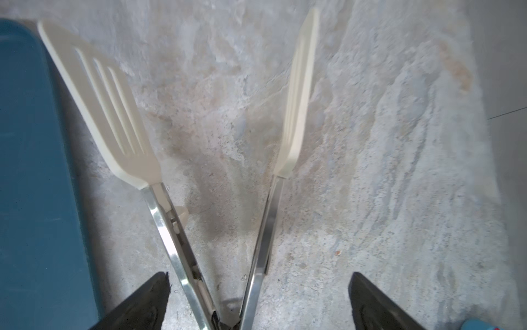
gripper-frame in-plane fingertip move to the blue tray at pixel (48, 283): 0.152 metres to the left / 0.039 metres down.
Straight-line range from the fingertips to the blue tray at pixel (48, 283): 0.160 metres.
